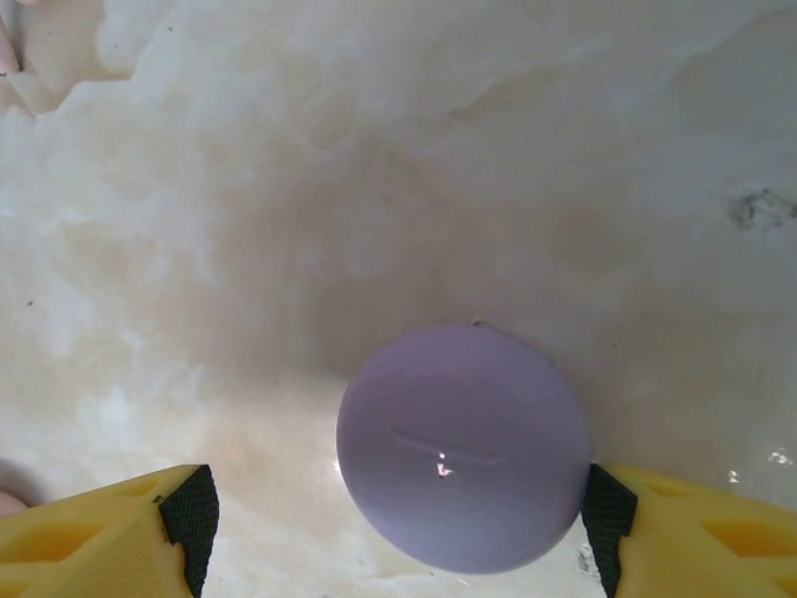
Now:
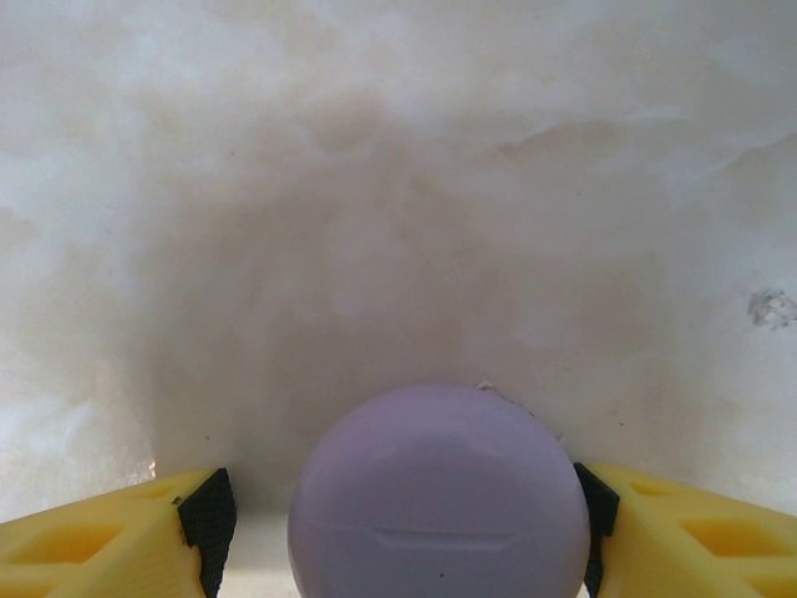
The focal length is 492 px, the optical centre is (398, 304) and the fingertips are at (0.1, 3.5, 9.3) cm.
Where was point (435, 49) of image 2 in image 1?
[386, 47]
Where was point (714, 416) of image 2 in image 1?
[710, 330]
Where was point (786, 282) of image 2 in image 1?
[768, 180]
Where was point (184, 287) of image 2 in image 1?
[245, 269]
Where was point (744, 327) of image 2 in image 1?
[728, 233]
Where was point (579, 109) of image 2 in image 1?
[513, 63]
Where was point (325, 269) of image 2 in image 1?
[336, 240]
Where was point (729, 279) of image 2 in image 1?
[700, 189]
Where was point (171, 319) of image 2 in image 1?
[240, 295]
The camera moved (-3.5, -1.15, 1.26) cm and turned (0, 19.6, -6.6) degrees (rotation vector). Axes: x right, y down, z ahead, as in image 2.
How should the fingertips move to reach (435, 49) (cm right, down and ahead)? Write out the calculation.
In image 1: (386, 47)
Lens distortion: small
Corrected for the turn = (386, 47) rotated by (0, -19.6, 6.6) degrees = (242, 22)
Parallax in x = 242 - 435 = -193 px
Pixels from centre = 242 - 398 = -156 px
Depth = (focal length · move right - pixels from centre · move ahead) / parallax = (492 · (-3.5) - (-156) · 1.26) / (-193) = (-1722 - (-196.56)) / (-193) = -1525.44 / (-193) = 7.9 cm
Right of the camera = (x - centre x) · depth / focal length = (435 - 398) · 7.9 / 492 = 0.6 cm
Down from the camera = (y - centre y) · depth / focal length = (49 - 304) · 7.9 / 492 = -4.1 cm
From the fingertips = (right, down, depth) - fingertips = (0.6, -4.1, 7.9) - (0.1, 3.5, 9.3) = (0.5, -7.6, -1.4) cm
Would closing now pinch that exact spot? no
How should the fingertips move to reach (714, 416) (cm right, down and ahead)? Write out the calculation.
In image 1: (710, 330)
Lens distortion: small
Corrected for the turn = (710, 330) rotated by (0, -19.6, 6.6) degrees = (506, 349)
Parallax in x = 506 - 714 = -208 px
Pixels from centre = 506 - 398 = 108 px
Depth = (focal length · move right - pixels from centre · move ahead) / parallax = (492 · (-3.5) - 108 · 1.26) / (-208) = (-1722 - 136.08) / (-208) = -1858.08 / (-208) = 8.9 cm
Right of the camera = (x - centre x) · depth / focal length = (714 - 398) · 8.9 / 492 = 5.7 cm
Down from the camera = (y - centre y) · depth / focal length = (416 - 304) · 8.9 / 492 = 2.0 cm
From the fingertips = (right, down, depth) - fingertips = (5.7, 2.0, 8.9) - (0.1, 3.5, 9.3) = (5.6, -1.5, -0.4) cm
Would closing now pinch that exact spot? no
